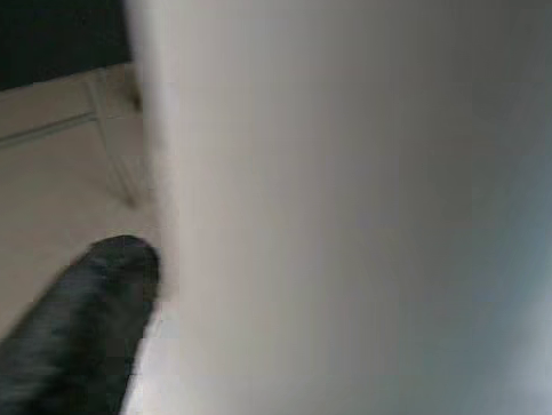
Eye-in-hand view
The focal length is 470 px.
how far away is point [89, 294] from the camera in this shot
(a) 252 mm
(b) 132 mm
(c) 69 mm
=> (c)
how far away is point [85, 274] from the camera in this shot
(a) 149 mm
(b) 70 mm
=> (b)
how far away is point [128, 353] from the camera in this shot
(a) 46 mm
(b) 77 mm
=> (b)
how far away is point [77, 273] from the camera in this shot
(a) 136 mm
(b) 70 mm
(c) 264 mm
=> (b)
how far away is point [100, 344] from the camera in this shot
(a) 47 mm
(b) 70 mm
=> (b)
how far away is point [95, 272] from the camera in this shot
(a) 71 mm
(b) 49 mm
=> (a)
